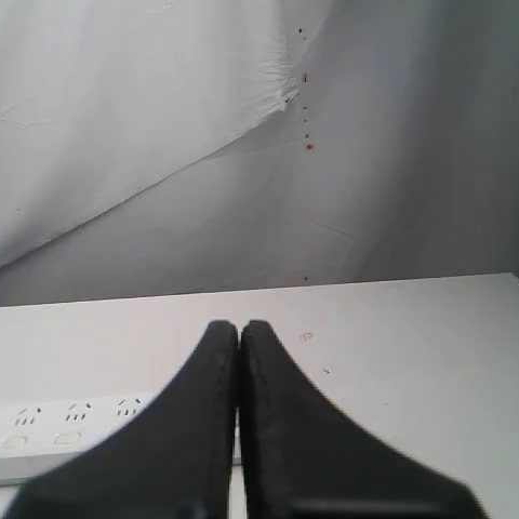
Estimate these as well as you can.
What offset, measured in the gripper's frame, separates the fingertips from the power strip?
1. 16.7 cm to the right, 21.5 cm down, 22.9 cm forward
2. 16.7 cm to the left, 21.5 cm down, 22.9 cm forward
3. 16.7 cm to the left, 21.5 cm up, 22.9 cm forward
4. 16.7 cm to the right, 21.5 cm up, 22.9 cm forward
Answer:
2
